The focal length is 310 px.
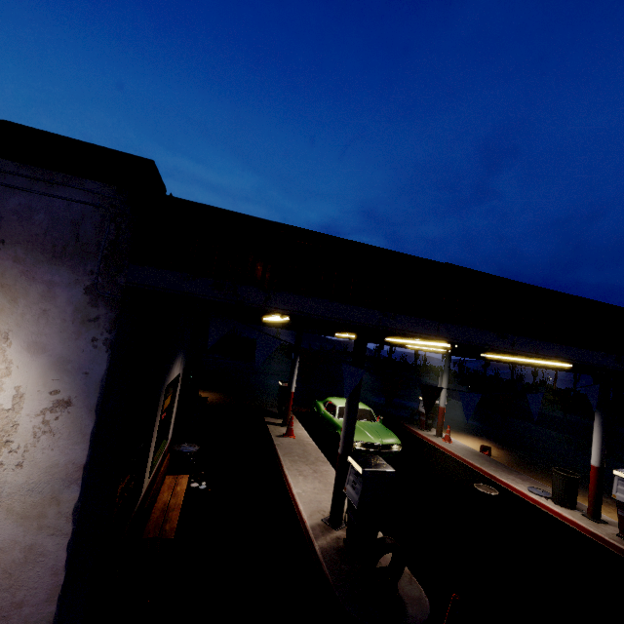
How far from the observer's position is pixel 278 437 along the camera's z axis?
1092cm

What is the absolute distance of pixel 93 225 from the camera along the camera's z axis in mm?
2504

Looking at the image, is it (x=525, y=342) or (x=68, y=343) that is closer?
(x=68, y=343)

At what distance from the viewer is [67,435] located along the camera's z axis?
2.41 m

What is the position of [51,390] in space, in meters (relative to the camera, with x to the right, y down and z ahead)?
(-2.00, 0.60, 2.39)

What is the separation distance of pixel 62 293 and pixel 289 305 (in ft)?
5.88

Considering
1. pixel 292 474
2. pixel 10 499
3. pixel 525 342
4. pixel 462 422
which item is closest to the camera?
pixel 10 499

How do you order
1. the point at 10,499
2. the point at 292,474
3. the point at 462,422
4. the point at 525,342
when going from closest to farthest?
the point at 10,499 → the point at 525,342 → the point at 292,474 → the point at 462,422

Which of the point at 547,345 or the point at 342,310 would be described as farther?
the point at 547,345

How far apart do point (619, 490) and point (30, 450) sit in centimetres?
1150

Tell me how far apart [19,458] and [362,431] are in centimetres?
954

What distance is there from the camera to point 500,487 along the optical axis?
10062 millimetres

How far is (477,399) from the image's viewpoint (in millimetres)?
3814

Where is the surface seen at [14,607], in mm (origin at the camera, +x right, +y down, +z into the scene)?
(-2176, 2162, 2279)

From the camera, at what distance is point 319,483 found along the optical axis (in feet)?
26.1

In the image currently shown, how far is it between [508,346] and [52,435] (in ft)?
14.5

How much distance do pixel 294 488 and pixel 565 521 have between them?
24.0 ft

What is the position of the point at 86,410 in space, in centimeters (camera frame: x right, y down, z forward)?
(-177, 78, 245)

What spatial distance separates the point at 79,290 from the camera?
246cm

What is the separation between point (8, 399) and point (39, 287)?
0.86 metres

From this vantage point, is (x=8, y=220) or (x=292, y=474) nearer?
(x=8, y=220)

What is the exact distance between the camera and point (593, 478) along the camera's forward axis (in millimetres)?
8375

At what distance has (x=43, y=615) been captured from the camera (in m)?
2.32
